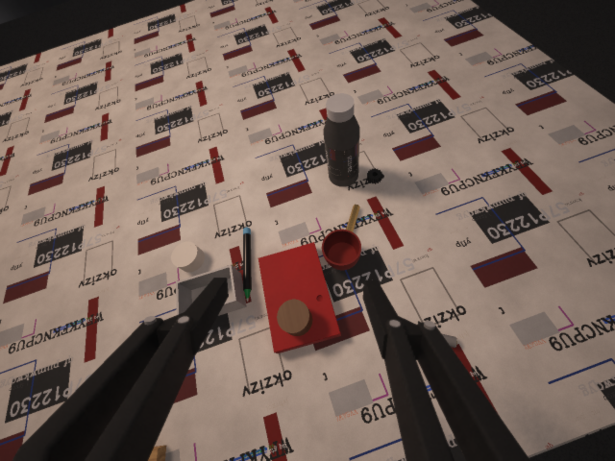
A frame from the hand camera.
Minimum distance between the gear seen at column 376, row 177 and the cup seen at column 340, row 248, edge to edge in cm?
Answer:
9.6 cm
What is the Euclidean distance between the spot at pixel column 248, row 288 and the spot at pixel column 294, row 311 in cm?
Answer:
8.0 cm
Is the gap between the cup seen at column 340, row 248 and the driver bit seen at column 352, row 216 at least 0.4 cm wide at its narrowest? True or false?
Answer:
True
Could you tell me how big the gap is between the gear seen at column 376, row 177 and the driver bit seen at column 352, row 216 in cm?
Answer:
4.3 cm
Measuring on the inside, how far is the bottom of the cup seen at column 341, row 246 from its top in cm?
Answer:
2.6 cm
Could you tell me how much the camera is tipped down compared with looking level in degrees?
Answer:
61 degrees
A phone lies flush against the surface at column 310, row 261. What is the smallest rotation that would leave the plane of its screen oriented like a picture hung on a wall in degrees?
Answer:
90 degrees
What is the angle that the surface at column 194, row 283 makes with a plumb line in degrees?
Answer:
2 degrees
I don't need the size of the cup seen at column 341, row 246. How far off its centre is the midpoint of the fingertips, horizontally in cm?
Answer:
8.7 cm
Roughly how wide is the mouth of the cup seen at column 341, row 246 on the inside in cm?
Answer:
4.1 cm
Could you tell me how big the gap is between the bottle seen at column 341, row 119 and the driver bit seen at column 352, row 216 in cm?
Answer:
3.5 cm
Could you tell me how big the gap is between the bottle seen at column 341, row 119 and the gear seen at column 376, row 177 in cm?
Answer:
1.2 cm
